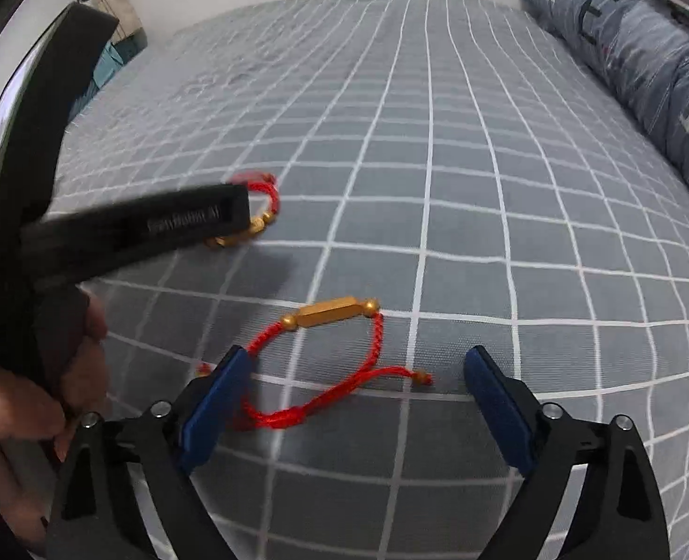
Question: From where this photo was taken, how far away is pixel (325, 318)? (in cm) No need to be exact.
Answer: 13

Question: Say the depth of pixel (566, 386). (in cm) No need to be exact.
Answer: 10

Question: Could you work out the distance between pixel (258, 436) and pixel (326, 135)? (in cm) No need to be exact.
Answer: 22

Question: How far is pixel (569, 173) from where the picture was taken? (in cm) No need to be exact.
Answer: 17

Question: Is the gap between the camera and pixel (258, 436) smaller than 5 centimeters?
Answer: no

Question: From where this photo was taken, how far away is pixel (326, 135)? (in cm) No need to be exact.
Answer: 22

